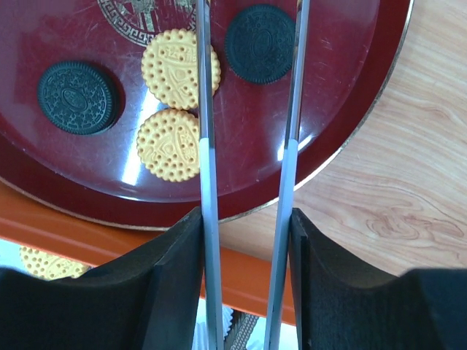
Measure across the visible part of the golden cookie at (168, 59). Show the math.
Physical size ≈ 4.4 cm
Edges: (168, 31), (170, 106)
Size in the image = √((170 - 168)² + (106 - 31)²) = 75 px
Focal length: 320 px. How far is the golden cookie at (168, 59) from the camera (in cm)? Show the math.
Depth = focal length × physical size / size in the image = 320 × 4.4 / 75 = 18.8 cm
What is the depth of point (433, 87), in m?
0.22
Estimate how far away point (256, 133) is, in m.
0.22
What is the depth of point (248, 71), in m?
0.19
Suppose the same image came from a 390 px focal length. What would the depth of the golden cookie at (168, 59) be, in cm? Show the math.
Depth = focal length × physical size / size in the image = 390 × 4.4 / 75 = 22.9 cm
